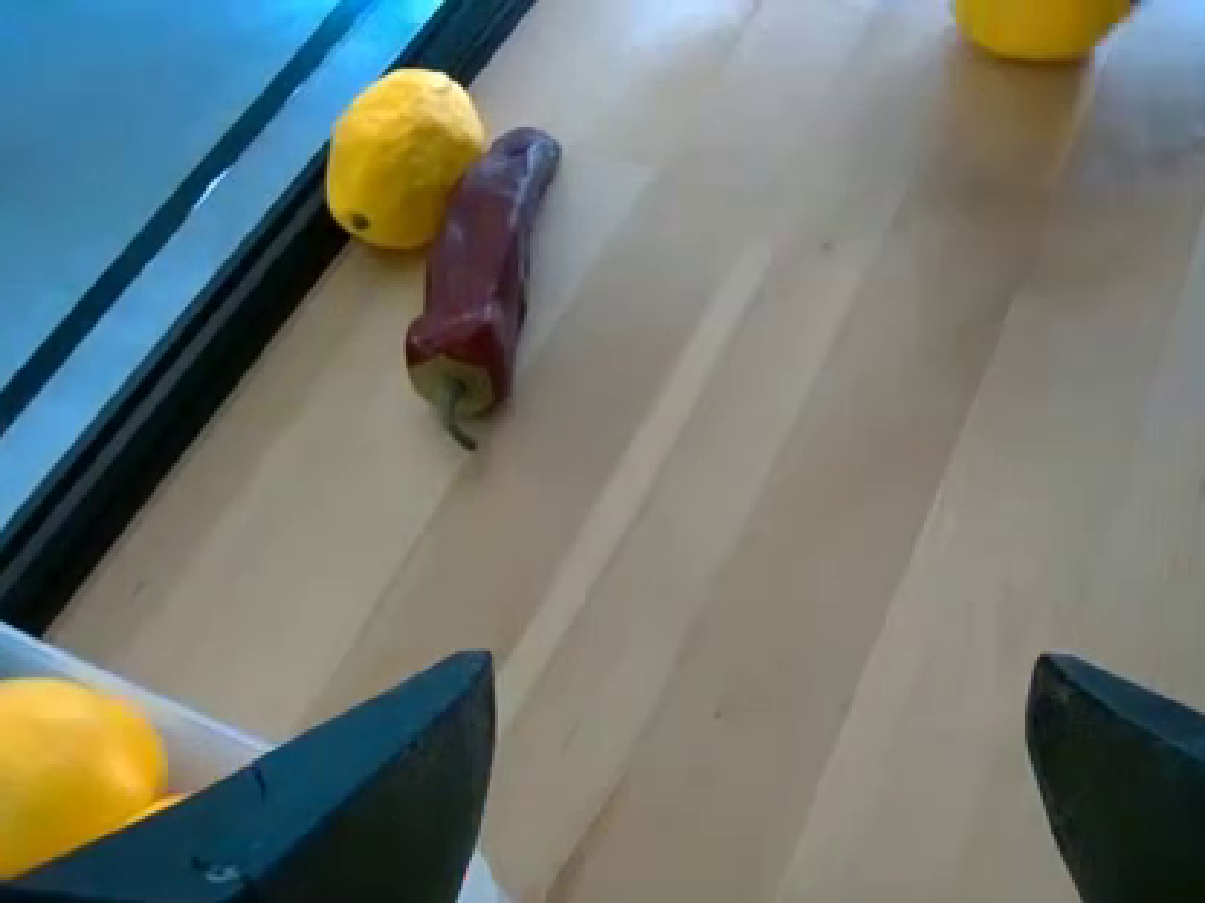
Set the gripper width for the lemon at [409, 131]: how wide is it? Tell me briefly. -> Somewhere near 4.4 centimeters.
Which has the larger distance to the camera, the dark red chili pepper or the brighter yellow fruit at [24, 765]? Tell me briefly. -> The dark red chili pepper is the more distant one.
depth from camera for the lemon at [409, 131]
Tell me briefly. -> Looks like 31.9 centimeters.
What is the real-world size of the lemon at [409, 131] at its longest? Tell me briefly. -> 6.3 centimeters end to end.
